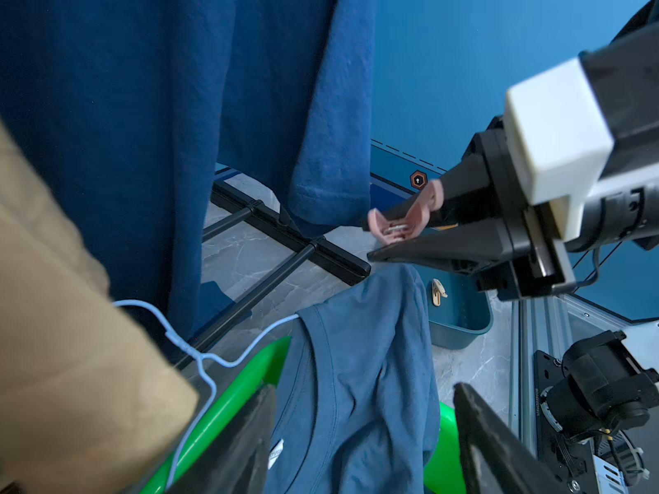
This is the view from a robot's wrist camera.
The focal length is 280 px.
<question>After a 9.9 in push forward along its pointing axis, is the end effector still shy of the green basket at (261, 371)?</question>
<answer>no</answer>
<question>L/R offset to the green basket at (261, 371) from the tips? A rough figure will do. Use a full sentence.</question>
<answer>The left-right offset of the green basket at (261, 371) with respect to the end effector is 11 cm to the left.</answer>
